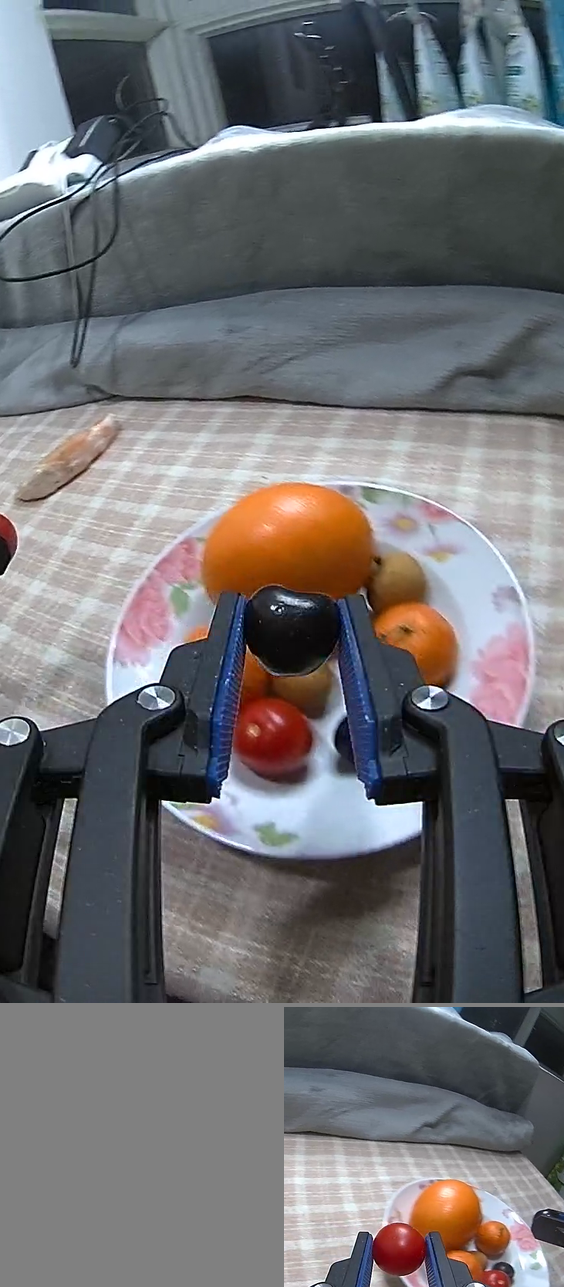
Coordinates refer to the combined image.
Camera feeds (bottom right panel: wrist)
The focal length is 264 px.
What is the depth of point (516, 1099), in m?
0.50
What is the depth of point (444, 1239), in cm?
20.9
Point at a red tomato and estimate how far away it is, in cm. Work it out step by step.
Pixel: (399, 1249)
Opposite edges: (398, 1222), (398, 1276)
Span in pixels = 1276 − 1222 = 54 px
True span ≈ 2.4 cm
Distance = focal length × true span / span in pixels = 264 × 2.4 / 54 = 11.7 cm
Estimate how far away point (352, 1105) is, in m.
0.34
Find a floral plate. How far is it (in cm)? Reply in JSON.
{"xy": [531, 1259], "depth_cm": 24.5}
